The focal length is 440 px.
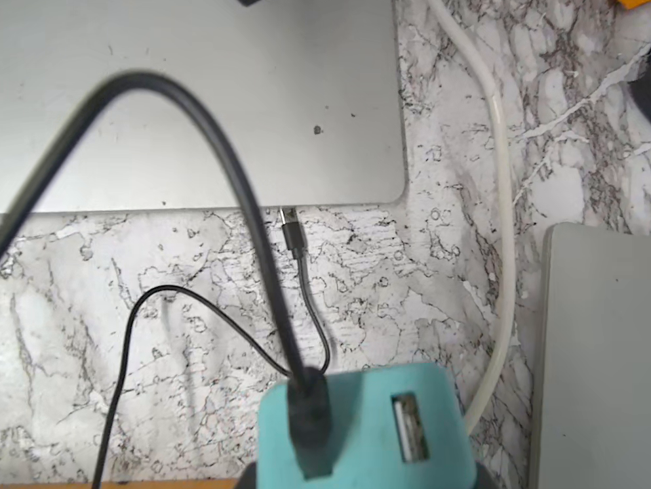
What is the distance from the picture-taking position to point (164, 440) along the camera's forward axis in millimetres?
206

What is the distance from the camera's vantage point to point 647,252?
0.845 feet

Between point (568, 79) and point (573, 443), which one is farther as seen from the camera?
point (568, 79)

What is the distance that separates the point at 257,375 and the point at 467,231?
0.447 ft

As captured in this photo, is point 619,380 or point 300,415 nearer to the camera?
point 300,415

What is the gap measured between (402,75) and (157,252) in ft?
0.516

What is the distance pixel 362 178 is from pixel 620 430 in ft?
0.675

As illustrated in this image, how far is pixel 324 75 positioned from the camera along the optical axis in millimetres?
226

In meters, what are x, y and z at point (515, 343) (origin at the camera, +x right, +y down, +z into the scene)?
(0.112, 0.054, 0.249)

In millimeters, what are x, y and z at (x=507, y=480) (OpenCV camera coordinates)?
(103, 124, 241)

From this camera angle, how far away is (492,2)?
0.864 feet

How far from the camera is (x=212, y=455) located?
0.210 m

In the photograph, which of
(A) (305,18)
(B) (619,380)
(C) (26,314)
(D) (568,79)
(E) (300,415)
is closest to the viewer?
(E) (300,415)

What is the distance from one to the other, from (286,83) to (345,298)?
0.105 m

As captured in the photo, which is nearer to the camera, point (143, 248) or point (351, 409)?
point (351, 409)

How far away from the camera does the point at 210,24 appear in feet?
0.705

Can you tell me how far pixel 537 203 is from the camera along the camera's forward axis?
0.259 meters

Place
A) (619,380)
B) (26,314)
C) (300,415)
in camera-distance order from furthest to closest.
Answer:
(619,380), (26,314), (300,415)

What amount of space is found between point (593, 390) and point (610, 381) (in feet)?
0.043

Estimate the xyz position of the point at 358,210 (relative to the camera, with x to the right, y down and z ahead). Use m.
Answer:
(0.018, -0.017, 0.234)

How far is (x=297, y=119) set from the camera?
220mm

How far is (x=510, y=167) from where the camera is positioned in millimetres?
253

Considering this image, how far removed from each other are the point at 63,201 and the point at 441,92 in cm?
19.7
